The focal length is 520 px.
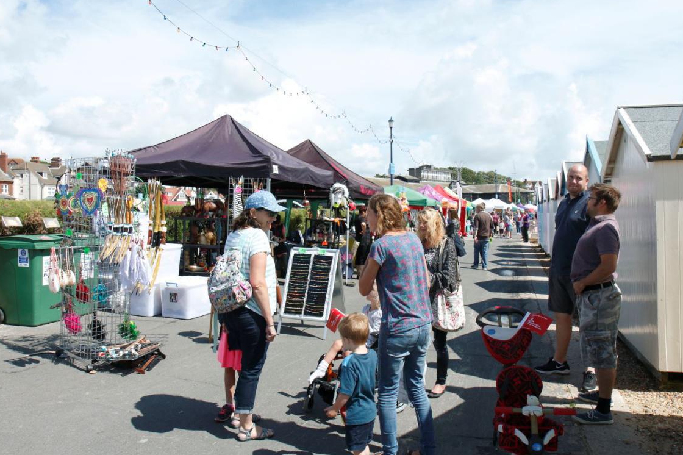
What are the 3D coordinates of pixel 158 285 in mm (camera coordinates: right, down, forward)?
(-2855, 910, 8149)

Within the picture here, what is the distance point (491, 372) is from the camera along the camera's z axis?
5502 millimetres

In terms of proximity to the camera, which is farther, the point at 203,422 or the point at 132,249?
the point at 132,249

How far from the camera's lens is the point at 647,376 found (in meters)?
5.20

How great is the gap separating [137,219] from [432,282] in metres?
3.39

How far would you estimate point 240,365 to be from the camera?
3885 mm

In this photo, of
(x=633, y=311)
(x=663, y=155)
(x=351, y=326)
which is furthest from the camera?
(x=633, y=311)

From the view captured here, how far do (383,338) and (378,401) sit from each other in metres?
0.40

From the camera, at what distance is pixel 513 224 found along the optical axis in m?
49.5

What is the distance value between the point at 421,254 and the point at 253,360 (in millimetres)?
1455

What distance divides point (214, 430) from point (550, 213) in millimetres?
18608

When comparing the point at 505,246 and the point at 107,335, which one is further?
the point at 505,246

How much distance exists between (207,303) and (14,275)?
8.61 feet

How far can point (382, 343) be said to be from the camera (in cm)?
322

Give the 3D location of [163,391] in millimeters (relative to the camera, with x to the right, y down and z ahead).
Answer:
(-1633, 1510, 4802)

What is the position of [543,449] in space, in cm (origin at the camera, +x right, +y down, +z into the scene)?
(122, 134, 316)

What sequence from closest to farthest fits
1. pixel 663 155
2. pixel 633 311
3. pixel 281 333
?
pixel 663 155 < pixel 633 311 < pixel 281 333

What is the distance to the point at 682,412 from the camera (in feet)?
14.3

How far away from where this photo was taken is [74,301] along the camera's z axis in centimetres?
561

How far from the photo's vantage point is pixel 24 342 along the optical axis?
20.7 ft

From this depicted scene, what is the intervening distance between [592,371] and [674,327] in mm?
845

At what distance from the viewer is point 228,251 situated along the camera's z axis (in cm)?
380

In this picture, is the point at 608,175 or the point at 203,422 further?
the point at 608,175
